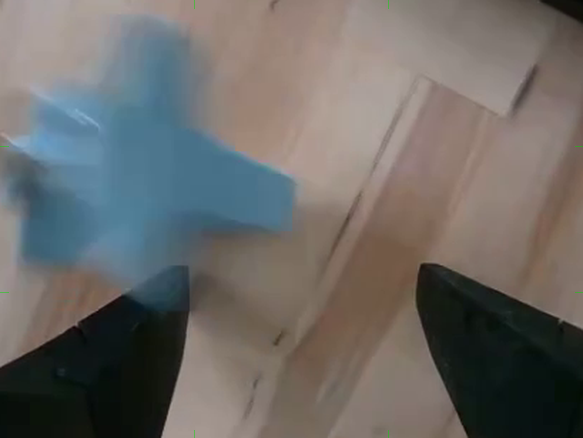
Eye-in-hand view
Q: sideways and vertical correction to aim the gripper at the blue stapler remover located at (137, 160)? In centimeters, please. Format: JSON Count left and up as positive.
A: {"left_cm": 4.0, "up_cm": 2.7}
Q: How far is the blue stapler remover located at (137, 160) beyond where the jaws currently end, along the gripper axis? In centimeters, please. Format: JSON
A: {"result_cm": 0.7}
